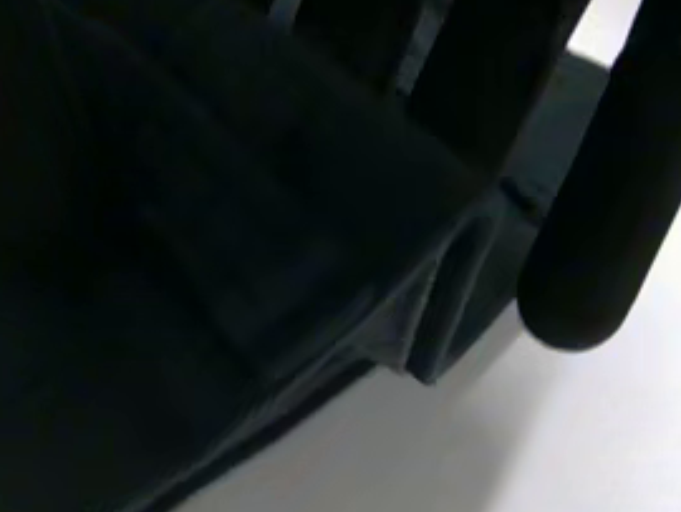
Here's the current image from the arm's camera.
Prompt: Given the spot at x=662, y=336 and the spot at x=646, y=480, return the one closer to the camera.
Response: the spot at x=646, y=480

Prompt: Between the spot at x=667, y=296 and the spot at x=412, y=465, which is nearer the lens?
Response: the spot at x=412, y=465

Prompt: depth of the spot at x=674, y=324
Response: 25.2 cm

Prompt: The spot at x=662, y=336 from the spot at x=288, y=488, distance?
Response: 12.7 cm

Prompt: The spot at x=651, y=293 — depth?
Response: 26.1 cm

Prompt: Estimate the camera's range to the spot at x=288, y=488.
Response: 15.1 cm

